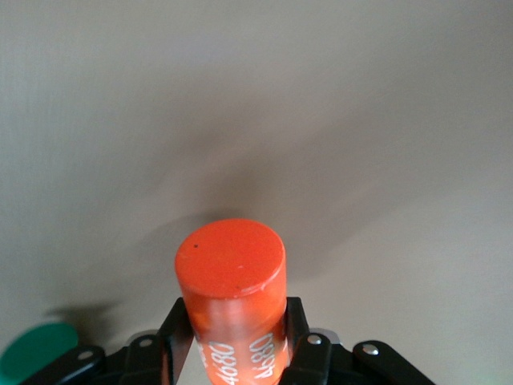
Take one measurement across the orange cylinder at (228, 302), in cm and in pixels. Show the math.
Physical span ≈ 4.2 cm
Opposite edges: (185, 303), (285, 301)
Span in the image = √((285 − 185)² + (303 − 301)²) = 100 px
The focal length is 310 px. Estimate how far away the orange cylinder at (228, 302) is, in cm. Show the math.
Depth = focal length × physical span / span in the image = 310 × 4.2 / 100 = 13.0 cm
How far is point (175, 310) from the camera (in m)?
0.144
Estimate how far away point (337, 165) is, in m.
0.173
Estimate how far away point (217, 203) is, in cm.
17.3
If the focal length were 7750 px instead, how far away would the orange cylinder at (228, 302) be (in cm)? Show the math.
Depth = focal length × physical span / span in the image = 7750 × 4.2 / 100 = 325.5 cm
